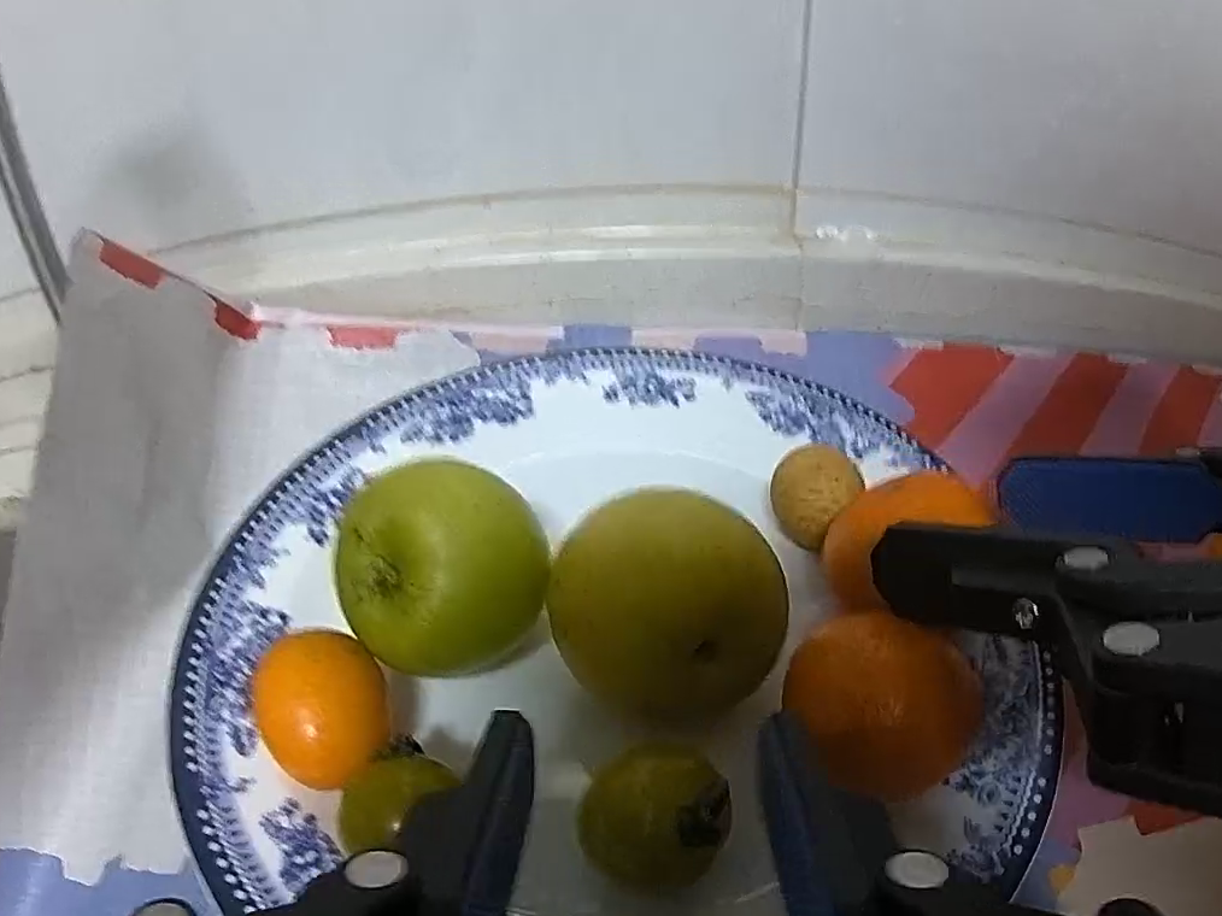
1. If the two vertical halves of the frame changed places, would the small tan fruit at (x=815, y=495) be found to the left of the centre line?
yes
2. Want the small tan fruit at (x=815, y=495) closer to the image centre? Push it from which side, left or right?
right
